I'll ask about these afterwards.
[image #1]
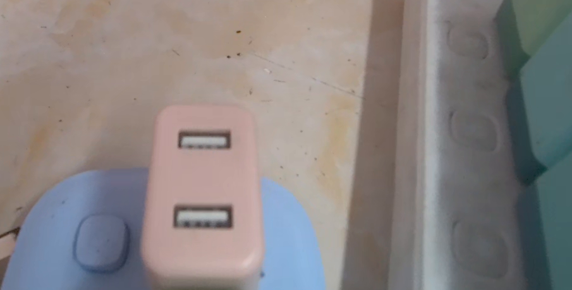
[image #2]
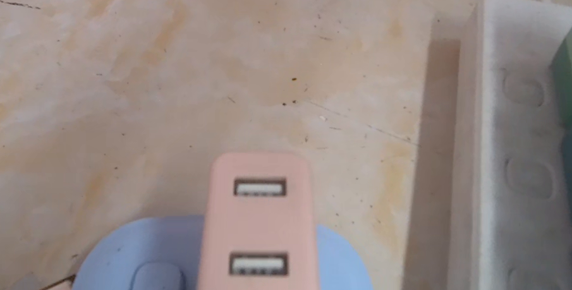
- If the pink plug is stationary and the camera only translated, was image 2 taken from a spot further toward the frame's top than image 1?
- Yes
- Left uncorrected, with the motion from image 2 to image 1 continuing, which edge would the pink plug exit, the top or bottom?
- Top
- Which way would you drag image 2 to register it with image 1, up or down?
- Up
